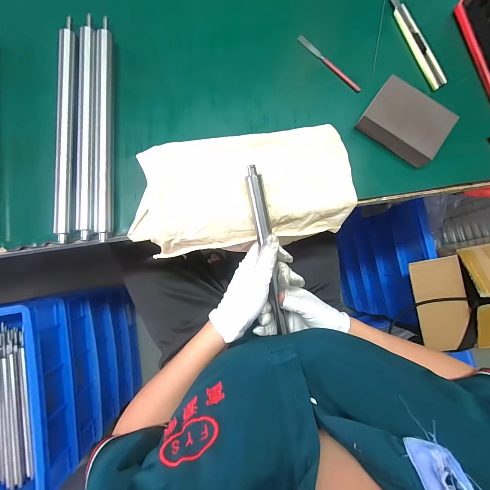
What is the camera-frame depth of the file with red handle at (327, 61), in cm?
31.8
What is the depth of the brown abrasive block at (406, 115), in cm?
30.2
